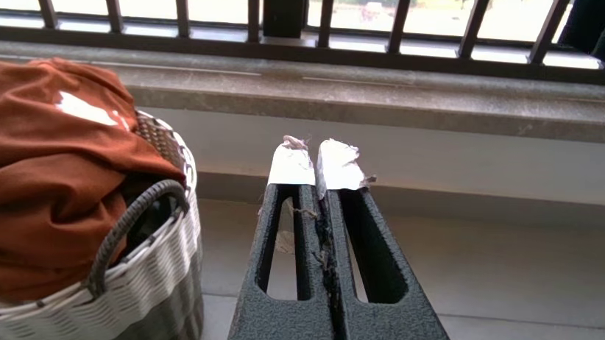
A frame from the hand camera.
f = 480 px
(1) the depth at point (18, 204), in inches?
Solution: 17.2 inches
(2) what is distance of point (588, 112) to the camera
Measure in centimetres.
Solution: 87.1 centimetres
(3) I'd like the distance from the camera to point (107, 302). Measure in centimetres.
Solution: 48.4 centimetres
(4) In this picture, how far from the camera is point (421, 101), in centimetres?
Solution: 85.8 centimetres
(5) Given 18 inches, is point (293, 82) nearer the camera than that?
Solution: No
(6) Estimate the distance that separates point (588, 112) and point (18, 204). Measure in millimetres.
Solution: 892 millimetres
